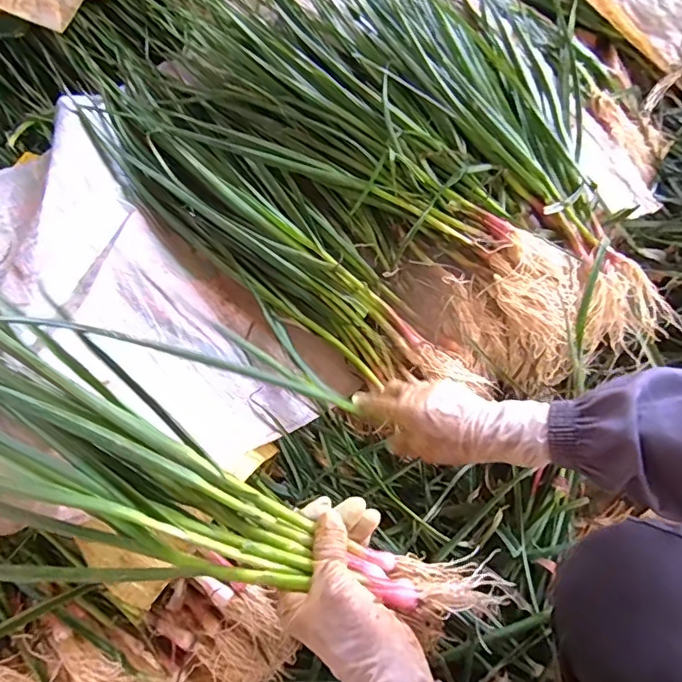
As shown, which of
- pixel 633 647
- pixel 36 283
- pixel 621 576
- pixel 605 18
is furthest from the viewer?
pixel 605 18

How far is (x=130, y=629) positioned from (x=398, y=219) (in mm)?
498

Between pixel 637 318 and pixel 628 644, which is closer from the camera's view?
pixel 628 644

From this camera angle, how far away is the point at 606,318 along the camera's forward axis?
53.7cm

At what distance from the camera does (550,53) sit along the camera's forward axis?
672 millimetres

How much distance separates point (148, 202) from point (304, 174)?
0.648 feet

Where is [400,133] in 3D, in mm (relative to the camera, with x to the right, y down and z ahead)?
(67, -233, 572)

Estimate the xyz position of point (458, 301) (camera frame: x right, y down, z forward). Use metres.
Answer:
(0.129, -0.044, 0.554)

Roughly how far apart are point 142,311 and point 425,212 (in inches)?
12.99

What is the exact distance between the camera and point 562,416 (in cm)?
39.7

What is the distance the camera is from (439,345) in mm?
572

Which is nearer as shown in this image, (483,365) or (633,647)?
(633,647)

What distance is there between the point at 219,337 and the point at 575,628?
43.2 centimetres

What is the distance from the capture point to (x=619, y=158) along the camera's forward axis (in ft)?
2.070

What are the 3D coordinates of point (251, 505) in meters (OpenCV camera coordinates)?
(-0.061, 0.112, 0.345)

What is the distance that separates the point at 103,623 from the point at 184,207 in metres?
0.442

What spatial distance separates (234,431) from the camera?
1.696 ft

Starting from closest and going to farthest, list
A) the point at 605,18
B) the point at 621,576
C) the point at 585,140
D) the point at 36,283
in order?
the point at 621,576, the point at 36,283, the point at 585,140, the point at 605,18

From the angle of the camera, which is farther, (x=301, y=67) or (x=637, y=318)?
(x=301, y=67)

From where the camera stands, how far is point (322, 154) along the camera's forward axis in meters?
0.599

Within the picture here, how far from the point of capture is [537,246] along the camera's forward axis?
0.534m

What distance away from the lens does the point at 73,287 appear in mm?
542

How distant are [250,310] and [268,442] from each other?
16.5 cm
